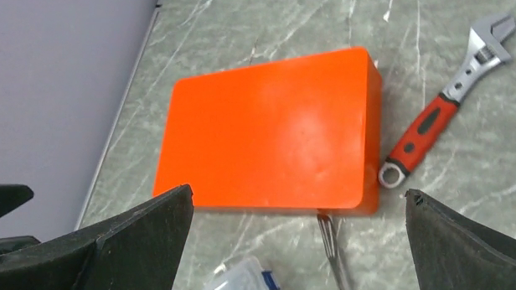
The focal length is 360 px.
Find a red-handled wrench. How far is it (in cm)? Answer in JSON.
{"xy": [494, 28], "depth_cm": 44.8}
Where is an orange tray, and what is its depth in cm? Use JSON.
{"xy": [272, 137], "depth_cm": 46.3}
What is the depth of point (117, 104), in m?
0.78
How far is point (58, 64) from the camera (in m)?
0.67
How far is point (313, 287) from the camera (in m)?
0.46
